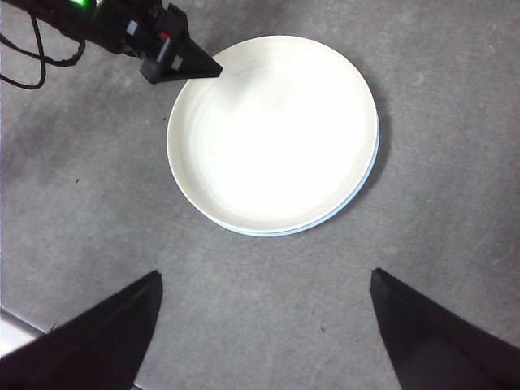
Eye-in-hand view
- In this image, how far are the gripper's fingertips from the white plate at (272, 131)?
A) 551 mm
B) 272 mm
- B
